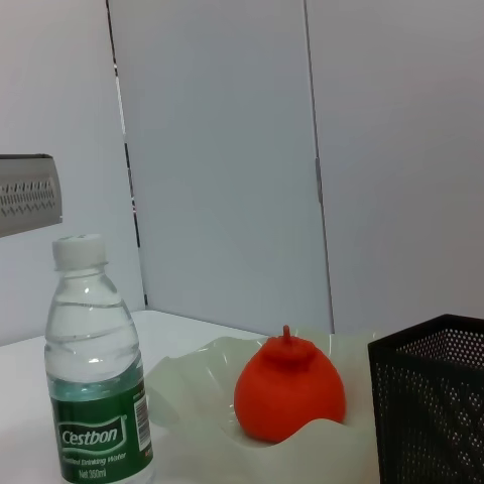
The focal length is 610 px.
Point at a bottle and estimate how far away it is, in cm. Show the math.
Location: (97, 374)
Edge pixels: (45, 367), (140, 356)
Size in the image = √((140 − 45)² + (367 − 356)²) = 96 px
Physical size ≈ 5.9 cm
Depth = focal length × physical size ÷ size in the image = 610 × 5.9 ÷ 96 = 37.5 cm
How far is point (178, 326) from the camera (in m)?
0.853
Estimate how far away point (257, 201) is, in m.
0.737
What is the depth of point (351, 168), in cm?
61.4
